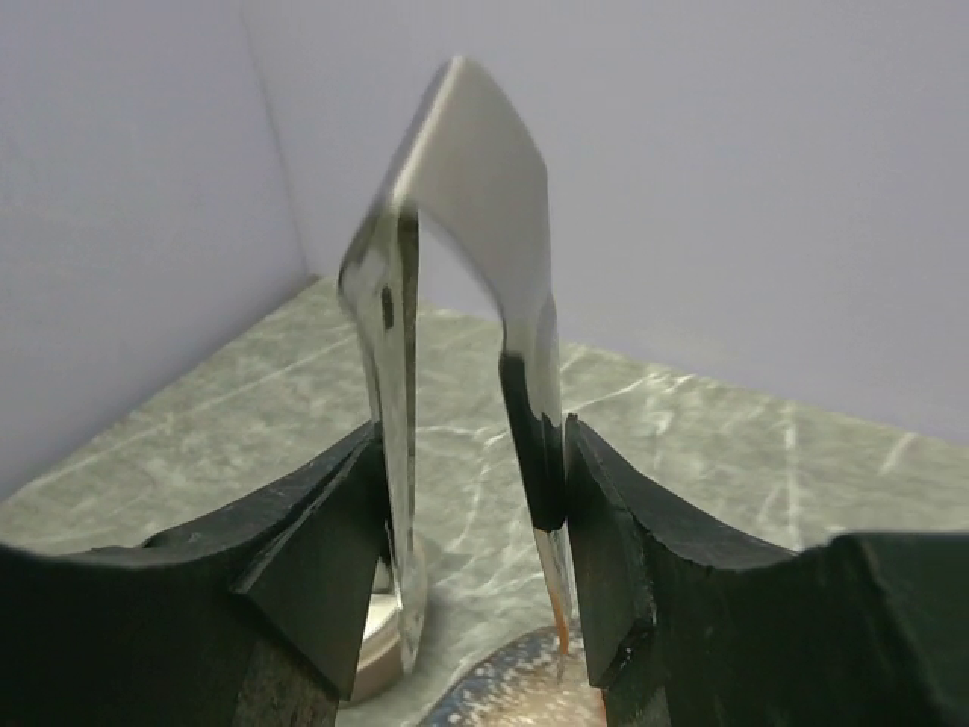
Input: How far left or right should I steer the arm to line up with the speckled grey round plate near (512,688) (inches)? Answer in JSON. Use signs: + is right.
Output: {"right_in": 0.6}
